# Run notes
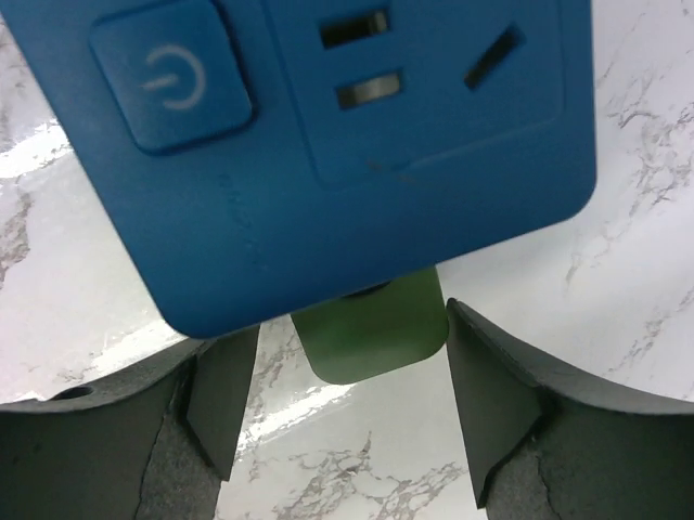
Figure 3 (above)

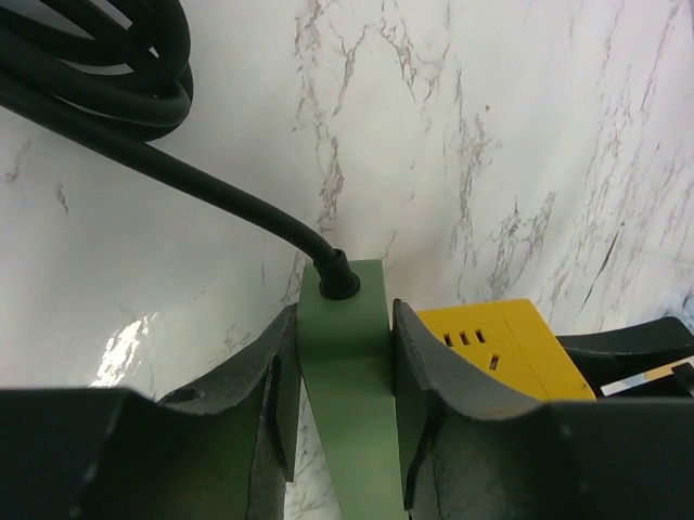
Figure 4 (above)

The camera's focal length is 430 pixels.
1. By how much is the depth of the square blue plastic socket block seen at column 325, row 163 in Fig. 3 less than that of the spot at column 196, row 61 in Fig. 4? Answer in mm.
87 mm
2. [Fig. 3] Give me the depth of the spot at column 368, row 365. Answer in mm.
132 mm
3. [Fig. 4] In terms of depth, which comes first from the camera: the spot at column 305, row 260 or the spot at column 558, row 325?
the spot at column 305, row 260
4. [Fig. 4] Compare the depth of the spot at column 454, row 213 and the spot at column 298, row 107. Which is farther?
the spot at column 454, row 213
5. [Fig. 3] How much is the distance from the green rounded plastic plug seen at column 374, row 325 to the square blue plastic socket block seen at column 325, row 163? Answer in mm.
85 mm
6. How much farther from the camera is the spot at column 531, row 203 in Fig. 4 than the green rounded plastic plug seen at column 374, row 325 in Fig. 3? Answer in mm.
165 mm
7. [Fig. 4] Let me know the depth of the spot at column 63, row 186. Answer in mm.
122 mm
